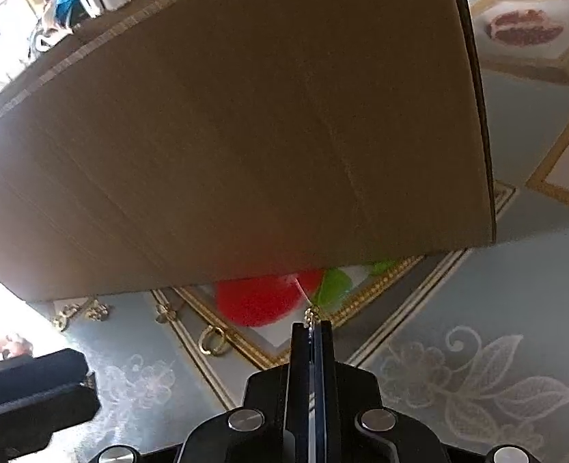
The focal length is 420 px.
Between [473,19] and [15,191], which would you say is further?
[473,19]

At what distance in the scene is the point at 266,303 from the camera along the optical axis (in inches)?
6.50

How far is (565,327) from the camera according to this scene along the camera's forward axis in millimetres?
104

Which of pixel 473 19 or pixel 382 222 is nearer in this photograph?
pixel 382 222

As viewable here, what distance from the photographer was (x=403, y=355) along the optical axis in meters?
0.126

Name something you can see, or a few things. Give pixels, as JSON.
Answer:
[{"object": "fine chain", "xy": [310, 312]}]

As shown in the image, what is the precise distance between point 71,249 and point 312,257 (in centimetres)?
11.5

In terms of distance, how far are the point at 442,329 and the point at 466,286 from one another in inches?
0.69

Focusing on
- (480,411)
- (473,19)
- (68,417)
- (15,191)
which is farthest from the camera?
(473,19)

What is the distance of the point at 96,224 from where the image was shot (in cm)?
16.1

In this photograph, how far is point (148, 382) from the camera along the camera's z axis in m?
0.163

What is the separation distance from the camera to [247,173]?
4.98 inches

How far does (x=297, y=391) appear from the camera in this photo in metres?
0.091

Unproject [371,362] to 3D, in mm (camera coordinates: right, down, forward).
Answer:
(27, 42, 129)

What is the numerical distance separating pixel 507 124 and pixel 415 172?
9.1 centimetres

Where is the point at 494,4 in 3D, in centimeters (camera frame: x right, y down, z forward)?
(15.9, -17.7, 26.2)

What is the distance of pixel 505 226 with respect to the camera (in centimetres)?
13.8

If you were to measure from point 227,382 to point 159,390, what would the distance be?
0.033m
